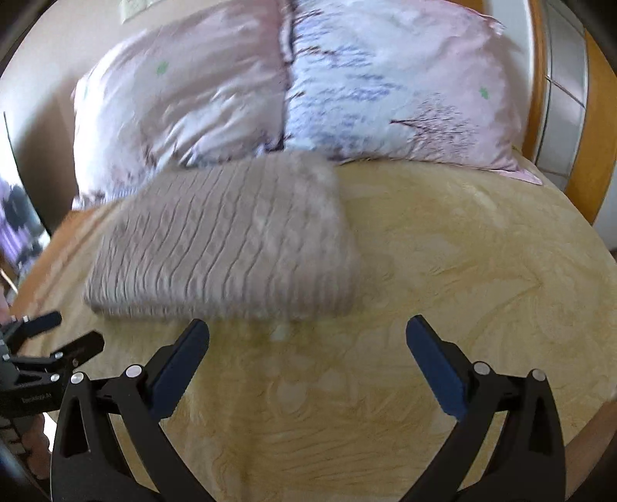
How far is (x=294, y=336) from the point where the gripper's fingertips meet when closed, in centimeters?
3.1

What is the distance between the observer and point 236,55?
0.265 meters

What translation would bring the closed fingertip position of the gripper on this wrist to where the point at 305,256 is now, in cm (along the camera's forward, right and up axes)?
(1.2, -0.3, 3.3)

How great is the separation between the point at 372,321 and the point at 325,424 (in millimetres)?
75

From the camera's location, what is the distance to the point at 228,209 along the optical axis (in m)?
0.184

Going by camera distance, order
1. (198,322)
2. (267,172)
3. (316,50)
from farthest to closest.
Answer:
(316,50) → (267,172) → (198,322)

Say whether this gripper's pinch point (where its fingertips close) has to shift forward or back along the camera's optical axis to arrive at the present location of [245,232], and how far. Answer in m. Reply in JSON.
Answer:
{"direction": "forward", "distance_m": 0.038}

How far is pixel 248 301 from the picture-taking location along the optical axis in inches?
5.06

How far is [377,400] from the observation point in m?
0.114

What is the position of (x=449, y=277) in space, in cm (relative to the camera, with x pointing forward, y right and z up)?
(17.0, 11.7, -2.2)

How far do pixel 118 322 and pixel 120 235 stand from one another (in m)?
0.083

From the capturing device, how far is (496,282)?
0.517 feet

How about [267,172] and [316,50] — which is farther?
[316,50]

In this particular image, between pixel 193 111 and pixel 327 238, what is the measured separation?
13.10 inches

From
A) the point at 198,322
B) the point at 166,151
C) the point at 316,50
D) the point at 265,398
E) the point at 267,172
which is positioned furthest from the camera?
the point at 166,151

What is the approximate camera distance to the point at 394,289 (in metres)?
0.170

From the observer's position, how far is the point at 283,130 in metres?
0.340

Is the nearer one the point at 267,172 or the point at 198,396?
the point at 198,396

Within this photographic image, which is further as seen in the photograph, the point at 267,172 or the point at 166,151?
the point at 166,151

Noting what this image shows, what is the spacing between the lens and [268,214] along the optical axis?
0.179 m

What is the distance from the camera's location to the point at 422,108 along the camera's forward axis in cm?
25.8

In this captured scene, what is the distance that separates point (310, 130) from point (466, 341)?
0.308m

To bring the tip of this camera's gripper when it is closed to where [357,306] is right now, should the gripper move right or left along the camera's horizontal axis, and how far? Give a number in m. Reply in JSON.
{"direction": "right", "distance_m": 0.034}

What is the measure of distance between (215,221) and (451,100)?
345 mm

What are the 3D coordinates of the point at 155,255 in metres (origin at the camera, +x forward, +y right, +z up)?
(0.154, -0.115, -0.003)

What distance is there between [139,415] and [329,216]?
0.526ft

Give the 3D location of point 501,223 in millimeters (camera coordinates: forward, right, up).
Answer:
(209, 227, 33)
